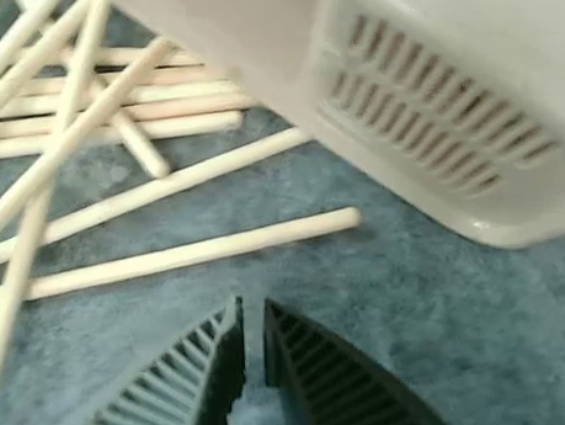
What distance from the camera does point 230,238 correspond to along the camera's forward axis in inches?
5.99

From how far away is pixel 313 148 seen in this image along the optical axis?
6.39 inches

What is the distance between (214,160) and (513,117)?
0.277 feet

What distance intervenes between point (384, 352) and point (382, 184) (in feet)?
0.149

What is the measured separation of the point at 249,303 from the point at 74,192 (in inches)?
2.41

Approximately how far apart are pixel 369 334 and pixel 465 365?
0.025 meters

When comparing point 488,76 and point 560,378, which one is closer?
point 488,76

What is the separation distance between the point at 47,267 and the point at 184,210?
0.135 ft

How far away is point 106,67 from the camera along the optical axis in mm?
176

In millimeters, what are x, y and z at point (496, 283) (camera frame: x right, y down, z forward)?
(57, 19, 146)

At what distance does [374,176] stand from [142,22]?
0.084 m

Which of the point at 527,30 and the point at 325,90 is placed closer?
the point at 527,30

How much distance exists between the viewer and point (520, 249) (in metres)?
0.148

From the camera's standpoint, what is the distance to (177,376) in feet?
0.325

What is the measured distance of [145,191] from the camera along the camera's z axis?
15.9 centimetres

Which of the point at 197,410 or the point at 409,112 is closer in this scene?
the point at 197,410

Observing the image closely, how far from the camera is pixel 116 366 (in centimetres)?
14.9

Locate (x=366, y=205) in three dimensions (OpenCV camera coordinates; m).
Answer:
(0.024, -0.002, 0.156)

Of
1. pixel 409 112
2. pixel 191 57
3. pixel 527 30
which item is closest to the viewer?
pixel 527 30

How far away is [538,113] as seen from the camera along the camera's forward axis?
9.0cm

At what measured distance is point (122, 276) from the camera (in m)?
0.153

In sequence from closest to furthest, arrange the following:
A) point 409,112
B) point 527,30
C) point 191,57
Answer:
1. point 527,30
2. point 409,112
3. point 191,57

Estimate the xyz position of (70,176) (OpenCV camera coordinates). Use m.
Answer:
(-0.062, -0.010, 0.166)
